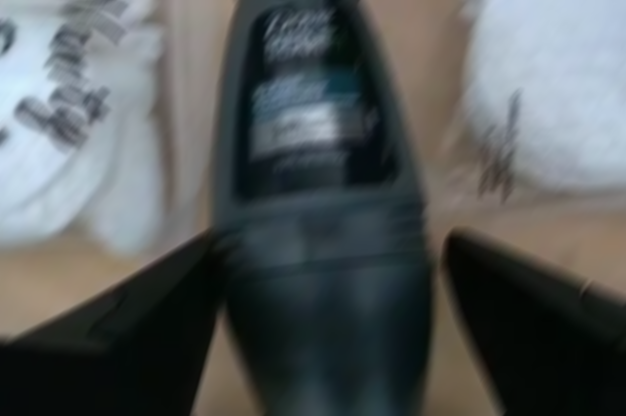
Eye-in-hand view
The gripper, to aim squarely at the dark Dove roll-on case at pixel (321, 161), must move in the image up.
